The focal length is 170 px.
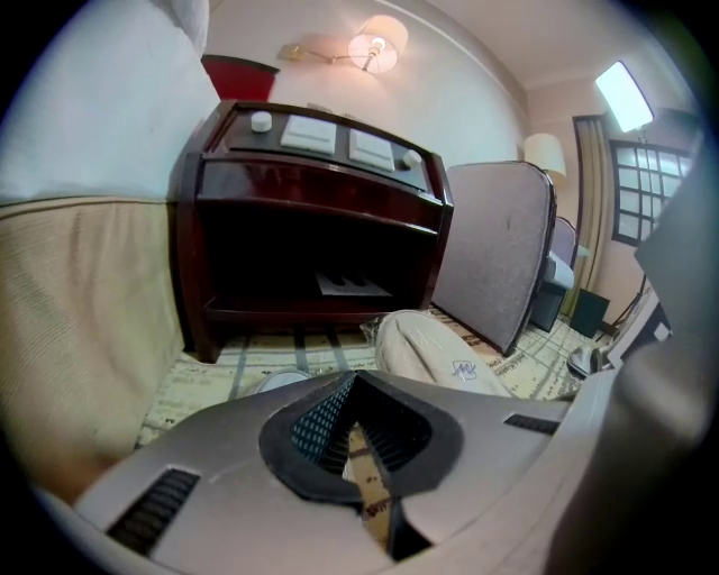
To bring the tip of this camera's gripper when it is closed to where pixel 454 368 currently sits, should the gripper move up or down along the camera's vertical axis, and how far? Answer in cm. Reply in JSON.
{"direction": "down", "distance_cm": 3.7}

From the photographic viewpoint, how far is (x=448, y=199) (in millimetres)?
318

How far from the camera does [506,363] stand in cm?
39.0

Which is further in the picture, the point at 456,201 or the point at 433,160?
the point at 456,201

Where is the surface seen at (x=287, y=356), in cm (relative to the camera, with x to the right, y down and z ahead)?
(-14.6, 15.7, 33.4)

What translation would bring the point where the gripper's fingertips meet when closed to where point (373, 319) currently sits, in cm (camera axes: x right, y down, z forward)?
(3.1, 2.2, 24.1)

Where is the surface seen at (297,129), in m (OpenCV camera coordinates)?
(-0.094, -0.252, 0.213)

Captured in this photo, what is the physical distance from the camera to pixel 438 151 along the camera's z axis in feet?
2.618

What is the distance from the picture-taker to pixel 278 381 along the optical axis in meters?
0.220

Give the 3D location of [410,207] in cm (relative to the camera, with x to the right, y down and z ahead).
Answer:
(10.5, -14.5, 29.9)

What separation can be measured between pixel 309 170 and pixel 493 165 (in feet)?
2.268

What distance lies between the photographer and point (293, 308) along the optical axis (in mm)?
309

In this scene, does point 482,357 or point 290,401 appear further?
point 482,357

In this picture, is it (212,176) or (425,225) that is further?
(425,225)

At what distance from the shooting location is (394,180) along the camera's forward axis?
11.25 inches

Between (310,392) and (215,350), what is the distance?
328 millimetres

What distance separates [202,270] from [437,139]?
4.084 feet

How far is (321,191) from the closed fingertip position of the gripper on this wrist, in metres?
0.246

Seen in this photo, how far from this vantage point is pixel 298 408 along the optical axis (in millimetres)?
64

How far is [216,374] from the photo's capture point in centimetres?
24.0

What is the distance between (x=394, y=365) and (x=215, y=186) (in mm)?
345

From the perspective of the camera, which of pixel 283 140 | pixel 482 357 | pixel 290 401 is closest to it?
pixel 290 401

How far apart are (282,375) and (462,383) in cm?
23.9

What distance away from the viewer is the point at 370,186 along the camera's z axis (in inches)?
10.43

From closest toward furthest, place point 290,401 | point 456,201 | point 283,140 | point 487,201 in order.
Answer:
point 290,401 → point 283,140 → point 487,201 → point 456,201

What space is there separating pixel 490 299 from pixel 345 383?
631mm

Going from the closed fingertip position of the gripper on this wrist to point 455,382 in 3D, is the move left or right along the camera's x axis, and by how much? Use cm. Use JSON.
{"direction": "right", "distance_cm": 9.4}
